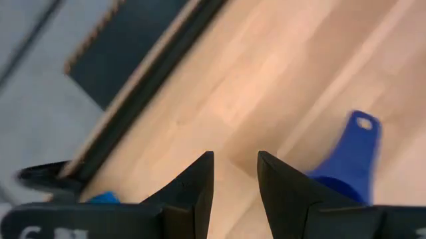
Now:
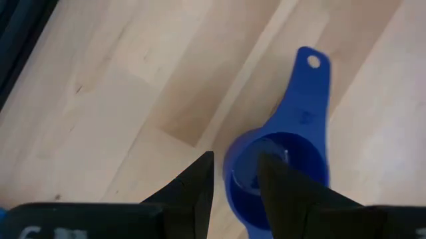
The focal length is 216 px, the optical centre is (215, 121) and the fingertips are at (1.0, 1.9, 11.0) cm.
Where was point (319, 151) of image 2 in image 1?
[362, 197]
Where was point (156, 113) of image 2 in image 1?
[228, 147]
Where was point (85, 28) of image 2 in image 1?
[191, 82]
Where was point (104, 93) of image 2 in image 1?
[195, 127]
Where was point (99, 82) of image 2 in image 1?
[193, 119]
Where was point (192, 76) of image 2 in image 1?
[259, 122]
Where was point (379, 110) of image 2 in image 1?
out of view
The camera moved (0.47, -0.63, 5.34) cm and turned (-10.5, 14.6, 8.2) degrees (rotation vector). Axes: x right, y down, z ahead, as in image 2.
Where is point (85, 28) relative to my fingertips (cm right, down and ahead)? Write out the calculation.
Match in image 1: (191, 82)
Lens distortion: small
With the camera's turn undone = (191, 82) rotated by (10.5, -14.6, -8.2) degrees = (120, 43)
Disparity in x = 120 − 85 = 35 px
Pixels from centre = 120 − 215 = -95 px
Depth = (focal length × move right − pixels from centre × move ahead) ÷ disparity = (216 × 0.47 − (-95) × 5.34) ÷ 35 = (101.52 − (-507.3)) ÷ 35 = 608.82 ÷ 35 = 17.4 cm
Right of the camera ≈ -10.6 cm
Down from the camera ≈ -7.7 cm
Offset = (right, down, depth) − fingertips = (-10.6, -7.7, 17.4) − (1.0, 1.9, 11.0) = (-11.6, -9.6, 6.4) cm
Would closing now pinch that exact spot? no
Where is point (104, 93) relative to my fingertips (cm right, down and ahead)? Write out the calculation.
Match in image 1: (195, 127)
Lens distortion: small
With the camera's turn undone = (195, 127) rotated by (10.5, -14.6, -8.2) degrees = (135, 93)
Disparity in x = 135 − 104 = 31 px
Pixels from centre = 135 − 215 = -80 px
Depth = (focal length × move right − pixels from centre × move ahead) ÷ disparity = (216 × 0.47 − (-80) × 5.34) ÷ 31 = (101.52 − (-427.2)) ÷ 31 = 528.72 ÷ 31 = 17.1 cm
Right of the camera = (x − centre x) × depth ÷ focal length = (104 − 215) × 17.1 ÷ 216 = -8.8 cm
Down from the camera = (y − centre y) × depth ÷ focal length = (93 − 121) × 17.1 ÷ 216 = -2.2 cm
Offset = (right, down, depth) − fingertips = (-8.8, -2.2, 17.1) − (1.0, 1.9, 11.0) = (-9.8, -4.1, 6.1) cm
Would closing now pinch that exact spot? no
